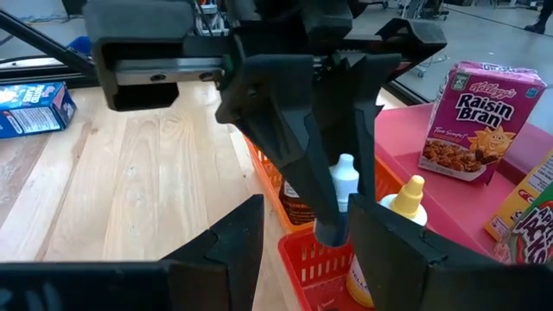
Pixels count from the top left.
What move in the gripper's own frame would carry the fingertips to the Raisin Bran box seen at [490, 93]?
A) 19.0 cm to the right, 2.0 cm up and 17.0 cm forward
B) 19.0 cm to the left, 2.0 cm up and 17.0 cm forward

A

Sideways adjustment for the orange bin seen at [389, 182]?
A) 8.8 cm to the left
B) 8.8 cm to the right

B

Is the yellow mustard bottle located at the right of the gripper, in this picture?
A) No
B) Yes

B

Tell me the along-axis distance from the gripper's tips to the orange bin.
A) 6.7 cm
B) 3.6 cm
C) 1.9 cm
D) 12.8 cm

D

Estimate how much forward motion is left before the fingertips draw level with the yellow mustard bottle.
A) 4.2 cm
B) 6.5 cm

A

